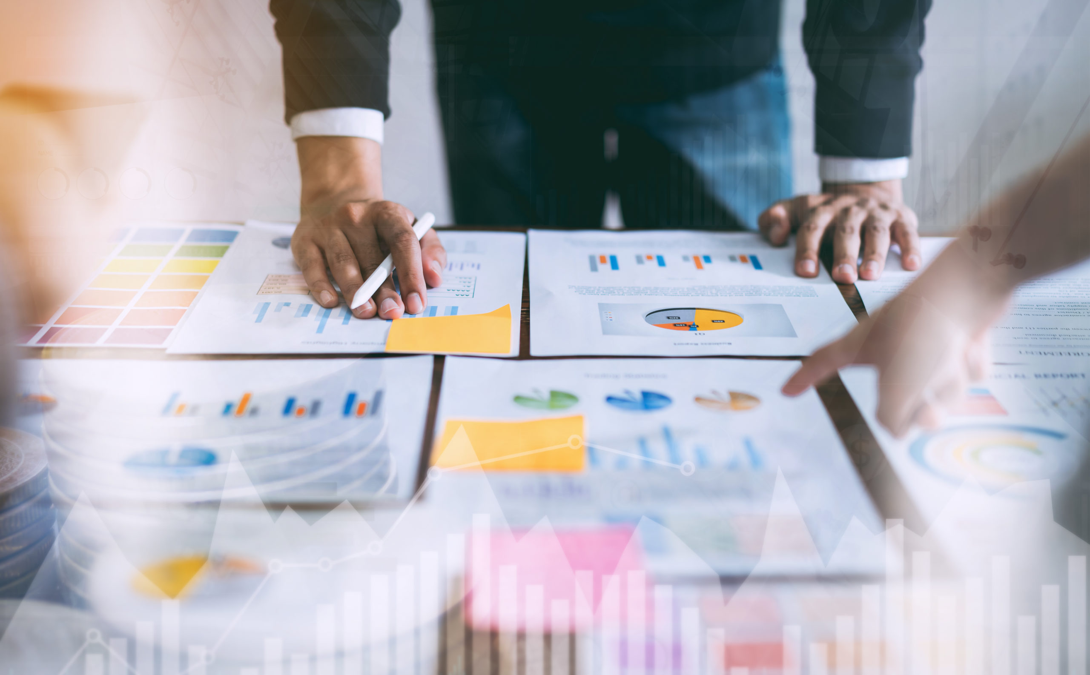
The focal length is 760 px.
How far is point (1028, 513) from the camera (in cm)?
33.9
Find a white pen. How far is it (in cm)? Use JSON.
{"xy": [388, 264], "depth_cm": 54.7}
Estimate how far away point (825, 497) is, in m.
0.347
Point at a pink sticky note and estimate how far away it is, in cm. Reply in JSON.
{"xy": [555, 578], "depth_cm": 30.8}
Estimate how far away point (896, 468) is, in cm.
36.5
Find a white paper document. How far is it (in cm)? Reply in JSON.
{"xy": [654, 456], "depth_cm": 37.0}
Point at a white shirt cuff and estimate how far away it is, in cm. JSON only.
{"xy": [338, 123], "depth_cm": 66.9}
